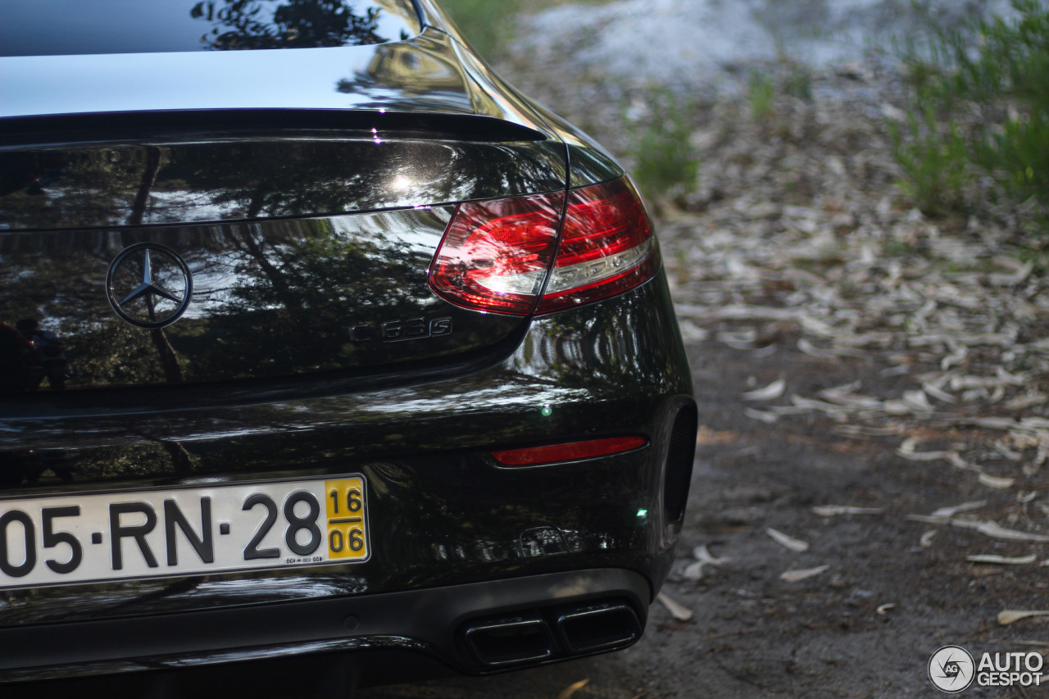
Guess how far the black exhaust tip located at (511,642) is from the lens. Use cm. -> That's 184.7 cm.
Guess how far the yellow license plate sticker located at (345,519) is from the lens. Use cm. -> That's 175.7 cm.
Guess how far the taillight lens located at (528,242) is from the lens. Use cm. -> That's 184.6 cm.
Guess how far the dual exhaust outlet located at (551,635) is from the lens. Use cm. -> That's 183.7 cm.
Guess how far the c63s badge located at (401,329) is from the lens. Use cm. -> That's 178.8 cm.
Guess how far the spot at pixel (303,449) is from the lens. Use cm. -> That's 173.6 cm.
